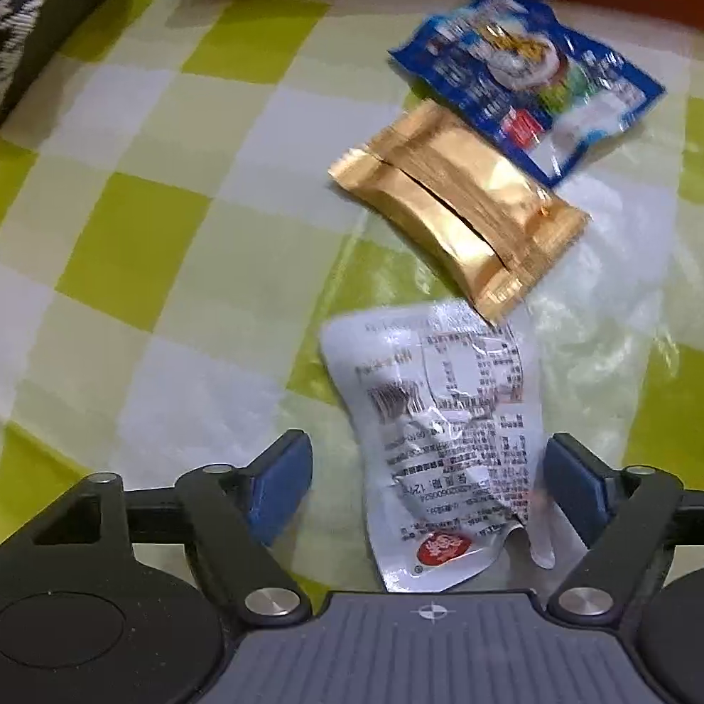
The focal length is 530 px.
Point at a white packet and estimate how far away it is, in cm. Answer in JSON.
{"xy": [445, 447], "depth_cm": 15.3}
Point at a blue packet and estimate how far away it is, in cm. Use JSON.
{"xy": [526, 77], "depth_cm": 17.8}
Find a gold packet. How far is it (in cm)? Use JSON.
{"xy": [459, 205], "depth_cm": 17.0}
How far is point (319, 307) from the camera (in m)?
0.170
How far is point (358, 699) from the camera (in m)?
0.045
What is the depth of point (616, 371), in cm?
16.3
